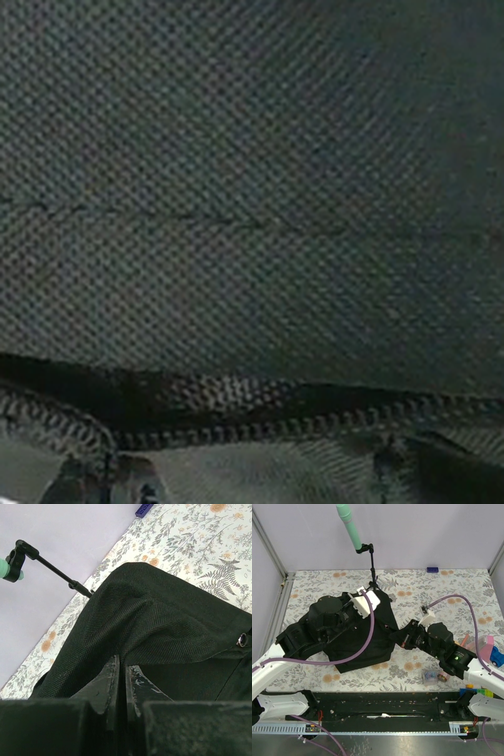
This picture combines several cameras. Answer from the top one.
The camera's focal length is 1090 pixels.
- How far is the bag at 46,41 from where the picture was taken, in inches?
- ~4.2 in
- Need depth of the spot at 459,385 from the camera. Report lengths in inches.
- ~5.3 in
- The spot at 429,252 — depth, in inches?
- ~5.1 in
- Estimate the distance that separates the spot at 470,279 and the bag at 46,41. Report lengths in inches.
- ~2.3 in
